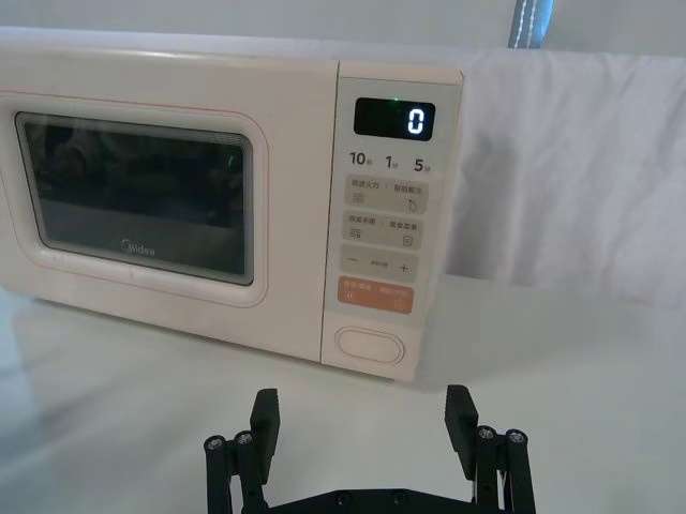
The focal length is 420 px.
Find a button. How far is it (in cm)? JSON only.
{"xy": [370, 343], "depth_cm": 34.1}
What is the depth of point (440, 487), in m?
0.274
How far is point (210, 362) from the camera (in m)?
0.371
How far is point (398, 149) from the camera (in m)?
0.281
